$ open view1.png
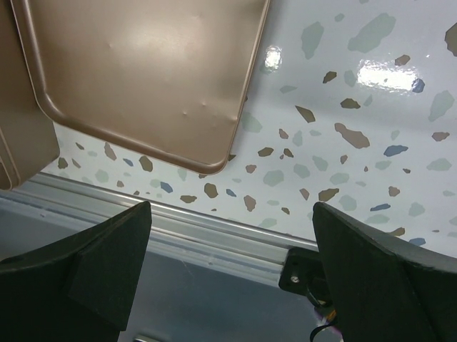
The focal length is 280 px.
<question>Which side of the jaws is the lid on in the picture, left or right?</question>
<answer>left</answer>
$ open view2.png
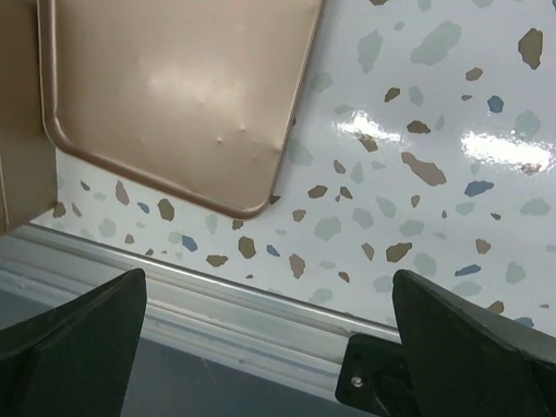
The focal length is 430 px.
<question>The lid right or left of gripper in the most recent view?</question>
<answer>left</answer>
